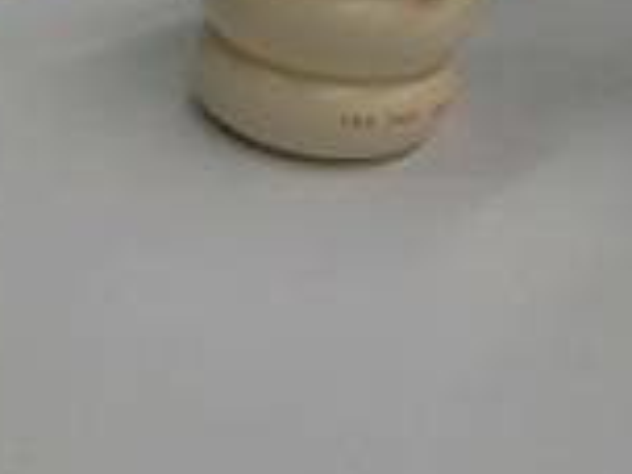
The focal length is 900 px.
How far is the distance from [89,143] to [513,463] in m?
0.185

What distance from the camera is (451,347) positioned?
0.879 feet

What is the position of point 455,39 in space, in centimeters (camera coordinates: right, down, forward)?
(4.6, -6.9, 33.0)

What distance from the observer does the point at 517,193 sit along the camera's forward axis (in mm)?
349

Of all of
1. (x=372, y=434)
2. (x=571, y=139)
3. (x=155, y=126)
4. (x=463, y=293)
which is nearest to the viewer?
(x=372, y=434)

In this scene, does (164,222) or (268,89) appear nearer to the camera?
(164,222)

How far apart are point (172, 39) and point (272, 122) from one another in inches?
4.46

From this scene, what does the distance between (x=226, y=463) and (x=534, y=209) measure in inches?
6.80

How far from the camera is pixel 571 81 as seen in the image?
44.8 cm

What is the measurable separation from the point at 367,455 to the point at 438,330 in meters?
0.058

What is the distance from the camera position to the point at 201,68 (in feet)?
1.117

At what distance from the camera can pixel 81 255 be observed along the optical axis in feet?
0.882

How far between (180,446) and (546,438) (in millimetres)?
96

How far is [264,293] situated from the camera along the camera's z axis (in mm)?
272

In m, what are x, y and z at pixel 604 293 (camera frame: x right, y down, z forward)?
(0.089, 0.018, 0.306)

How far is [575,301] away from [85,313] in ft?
0.501

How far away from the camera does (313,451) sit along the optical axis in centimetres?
22.3

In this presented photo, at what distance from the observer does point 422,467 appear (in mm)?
227

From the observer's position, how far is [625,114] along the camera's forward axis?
16.70 inches

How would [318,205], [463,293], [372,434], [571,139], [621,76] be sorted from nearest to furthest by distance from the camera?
[372,434]
[463,293]
[318,205]
[571,139]
[621,76]

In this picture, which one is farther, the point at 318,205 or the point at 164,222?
the point at 318,205

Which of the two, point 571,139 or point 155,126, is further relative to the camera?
point 571,139

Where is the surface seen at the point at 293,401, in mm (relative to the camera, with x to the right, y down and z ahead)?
(-7, 43, 236)
